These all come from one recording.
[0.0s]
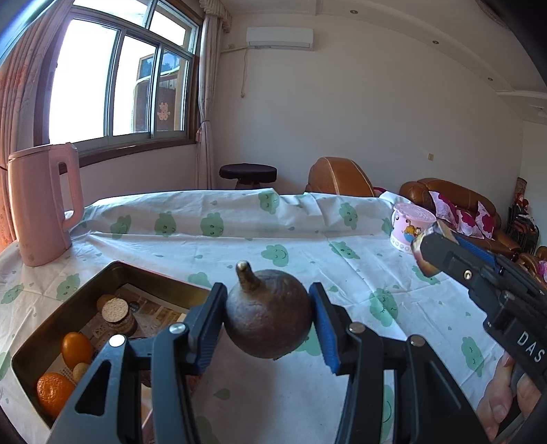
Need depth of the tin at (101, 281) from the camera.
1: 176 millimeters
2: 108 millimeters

1

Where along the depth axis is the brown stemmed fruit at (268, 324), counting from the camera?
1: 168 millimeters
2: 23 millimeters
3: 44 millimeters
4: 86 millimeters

4

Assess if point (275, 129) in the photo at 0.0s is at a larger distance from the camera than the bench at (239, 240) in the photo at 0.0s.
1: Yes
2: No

1

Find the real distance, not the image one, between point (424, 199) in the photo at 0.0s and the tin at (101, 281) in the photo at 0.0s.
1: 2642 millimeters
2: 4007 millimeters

1

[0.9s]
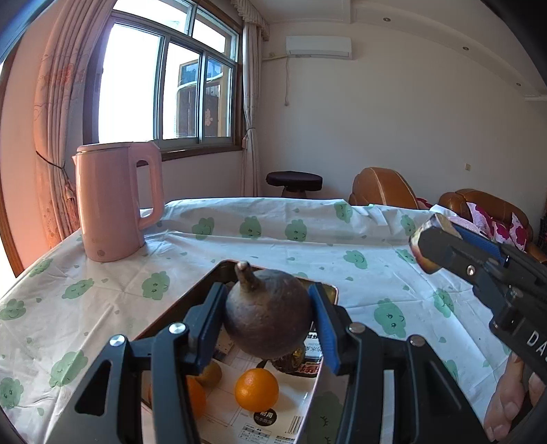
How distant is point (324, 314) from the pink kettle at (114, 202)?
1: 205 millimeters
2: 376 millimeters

2

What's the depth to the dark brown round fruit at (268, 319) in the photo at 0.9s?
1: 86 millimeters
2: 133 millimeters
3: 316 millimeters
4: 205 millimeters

1

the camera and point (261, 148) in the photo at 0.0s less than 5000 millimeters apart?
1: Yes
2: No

1

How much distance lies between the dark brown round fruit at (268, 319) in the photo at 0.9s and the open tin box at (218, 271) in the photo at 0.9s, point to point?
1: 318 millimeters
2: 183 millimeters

2

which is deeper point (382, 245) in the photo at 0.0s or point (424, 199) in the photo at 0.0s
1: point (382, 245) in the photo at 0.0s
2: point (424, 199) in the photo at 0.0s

2

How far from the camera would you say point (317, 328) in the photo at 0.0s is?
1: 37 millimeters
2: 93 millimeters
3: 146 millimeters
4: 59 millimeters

2

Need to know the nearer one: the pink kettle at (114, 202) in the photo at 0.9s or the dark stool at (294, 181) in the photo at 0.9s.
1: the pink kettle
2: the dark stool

1

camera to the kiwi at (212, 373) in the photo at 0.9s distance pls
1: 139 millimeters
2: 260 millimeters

1

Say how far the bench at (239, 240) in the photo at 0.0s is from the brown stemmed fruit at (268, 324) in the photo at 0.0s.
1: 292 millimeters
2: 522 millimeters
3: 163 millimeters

1

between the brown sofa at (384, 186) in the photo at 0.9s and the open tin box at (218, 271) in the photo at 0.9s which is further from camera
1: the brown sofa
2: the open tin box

1

